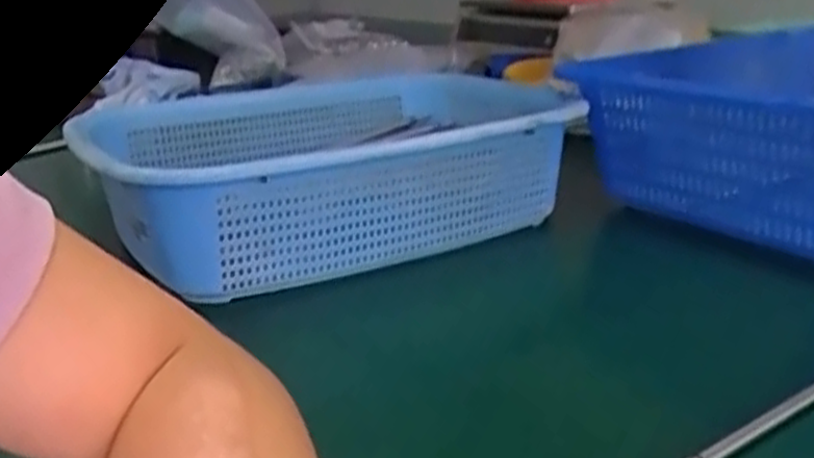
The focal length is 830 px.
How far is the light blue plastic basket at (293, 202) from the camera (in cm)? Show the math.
Endpoints: (92, 169), (589, 106)
Actual size ≈ 35.5 cm
Apparent size = √((589 - 92)² + (169 - 106)²) = 501 px
Depth = focal length · actual size / apparent size = 830 · 35.5 / 501 = 58.8 cm
